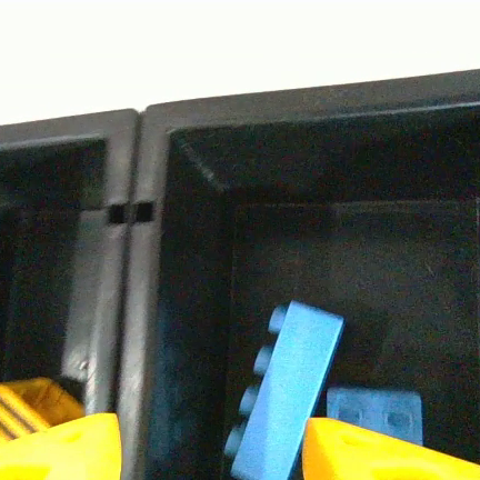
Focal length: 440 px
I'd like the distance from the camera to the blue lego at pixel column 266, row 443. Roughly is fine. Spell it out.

one hundred fifty-one millimetres

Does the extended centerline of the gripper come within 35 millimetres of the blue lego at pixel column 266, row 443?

no

